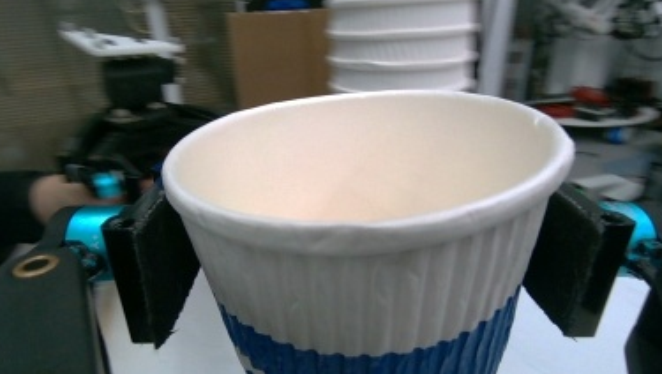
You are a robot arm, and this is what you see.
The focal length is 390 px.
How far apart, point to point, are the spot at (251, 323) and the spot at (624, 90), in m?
3.447
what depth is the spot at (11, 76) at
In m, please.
2.005
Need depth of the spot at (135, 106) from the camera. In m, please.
0.290
